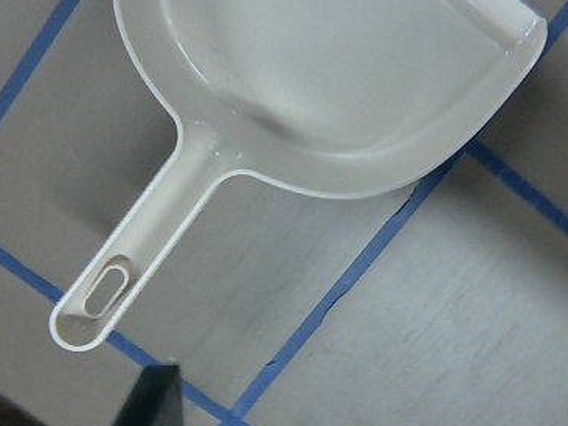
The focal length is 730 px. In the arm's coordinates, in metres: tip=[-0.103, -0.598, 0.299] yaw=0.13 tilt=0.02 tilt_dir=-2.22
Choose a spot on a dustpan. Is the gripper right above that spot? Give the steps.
Dustpan: pixel (318, 31)
Going straight down, the gripper lands at: (367, 160)
Error right in the image ≈ -0.028 m
Error up in the image ≈ 0.075 m
Image right, in the arm's axes = (cos(yaw), sin(yaw)) = (cos(0.13), sin(0.13)) = (0.992, 0.130)
Image up, in the arm's axes = (-sin(yaw), cos(yaw)) = (-0.130, 0.992)
Move = error right × image right + error up × image up = -0.028 × (0.992, 0.130) + 0.075 × (-0.130, 0.992) = (-0.038, 0.071) m
Target = tip + move = (-0.103, -0.598) + (-0.038, 0.071) = (-0.141, -0.527) m
Distance to move = √((-0.038)² + 0.071²) = 0.081 m
Lined up (within 0.02 m)? 0.081 ≥ 0.02, so no
